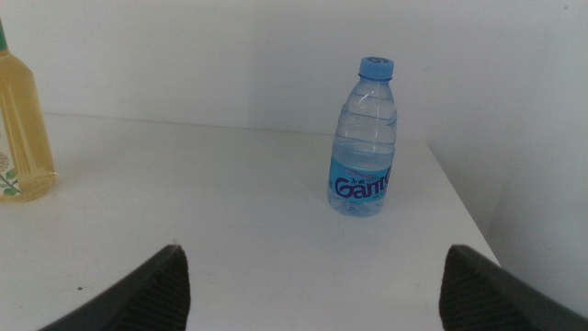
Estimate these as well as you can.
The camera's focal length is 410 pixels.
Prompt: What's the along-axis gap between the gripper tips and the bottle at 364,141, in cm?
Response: 29.1

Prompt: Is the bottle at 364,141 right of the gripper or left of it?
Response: right

